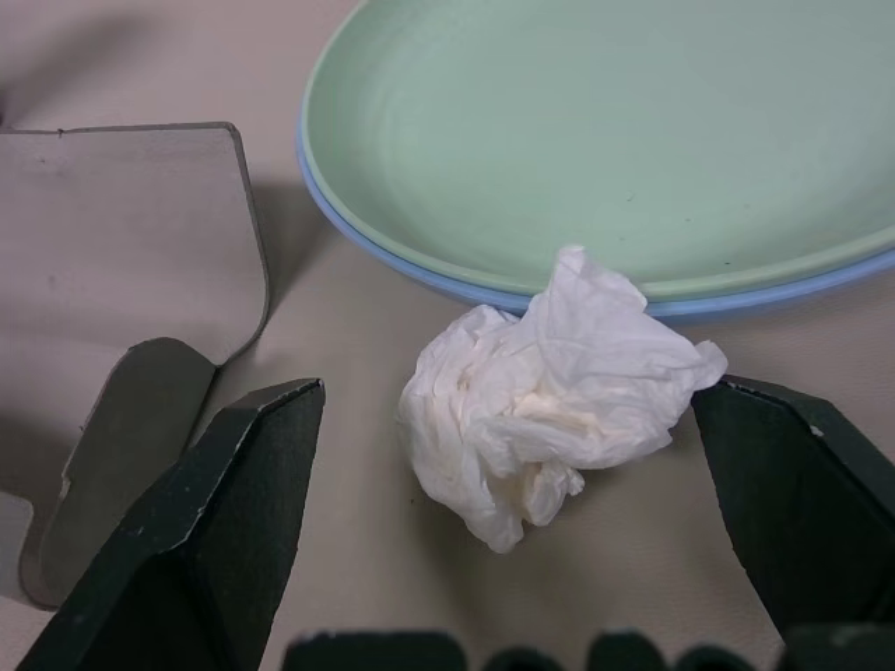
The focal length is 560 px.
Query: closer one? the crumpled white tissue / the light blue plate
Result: the crumpled white tissue
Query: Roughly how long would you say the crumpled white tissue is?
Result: 5.1 centimeters
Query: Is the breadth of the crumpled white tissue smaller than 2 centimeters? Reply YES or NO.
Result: NO
